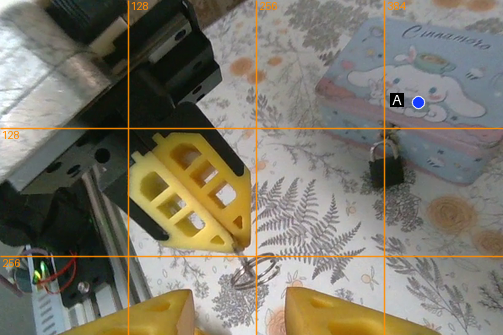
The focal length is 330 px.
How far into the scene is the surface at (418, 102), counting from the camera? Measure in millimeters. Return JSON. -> {"estimate_mm": 308}
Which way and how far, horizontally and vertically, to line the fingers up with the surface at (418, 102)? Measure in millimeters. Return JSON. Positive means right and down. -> {"right_mm": 174, "down_mm": -7}
